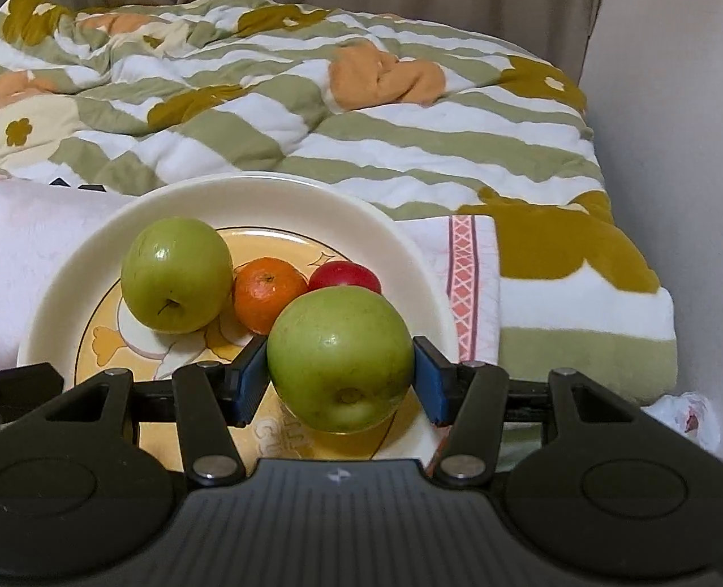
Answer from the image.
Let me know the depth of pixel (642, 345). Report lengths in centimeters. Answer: It's 32.0 cm away.
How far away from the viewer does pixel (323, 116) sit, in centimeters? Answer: Approximately 65.1 cm.
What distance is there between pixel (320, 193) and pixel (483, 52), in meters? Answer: 0.831 m
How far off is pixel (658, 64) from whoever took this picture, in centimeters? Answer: Roughly 58.3 cm from the viewpoint.
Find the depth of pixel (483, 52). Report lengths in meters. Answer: Approximately 0.823 m.
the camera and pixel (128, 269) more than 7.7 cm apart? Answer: Yes.
